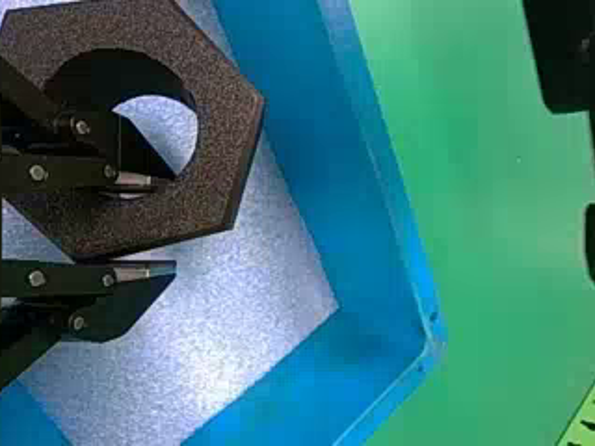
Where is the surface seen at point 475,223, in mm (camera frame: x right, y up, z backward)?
(199, -1, -432)

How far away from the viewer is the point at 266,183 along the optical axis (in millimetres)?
278

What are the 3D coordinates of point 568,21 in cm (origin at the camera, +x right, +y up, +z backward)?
(7.1, 5.3, -9.8)

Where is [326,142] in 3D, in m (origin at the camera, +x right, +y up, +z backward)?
(0.017, 0.047, -0.234)

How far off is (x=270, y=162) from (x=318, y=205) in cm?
4.5

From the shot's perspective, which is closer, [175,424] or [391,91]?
[175,424]

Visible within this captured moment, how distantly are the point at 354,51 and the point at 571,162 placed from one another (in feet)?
1.611

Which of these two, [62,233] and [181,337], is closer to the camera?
[62,233]

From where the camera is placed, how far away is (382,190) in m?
0.220

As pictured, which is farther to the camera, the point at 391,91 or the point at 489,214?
the point at 489,214

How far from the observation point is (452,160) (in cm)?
40.1

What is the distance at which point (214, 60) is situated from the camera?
0.470 feet

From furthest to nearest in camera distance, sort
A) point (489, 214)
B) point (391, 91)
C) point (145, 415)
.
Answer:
point (489, 214) > point (391, 91) > point (145, 415)

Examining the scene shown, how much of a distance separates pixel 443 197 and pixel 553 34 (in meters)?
0.308

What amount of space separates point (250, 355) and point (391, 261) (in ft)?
0.397

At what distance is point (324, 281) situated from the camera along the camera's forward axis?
311mm

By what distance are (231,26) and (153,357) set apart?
0.206 metres

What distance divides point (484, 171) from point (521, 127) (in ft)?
0.293

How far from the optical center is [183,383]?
0.858 feet

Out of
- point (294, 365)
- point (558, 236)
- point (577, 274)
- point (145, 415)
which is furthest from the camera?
point (577, 274)

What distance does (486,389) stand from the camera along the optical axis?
0.482m

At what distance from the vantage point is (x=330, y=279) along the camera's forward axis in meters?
0.309

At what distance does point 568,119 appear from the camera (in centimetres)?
51.8
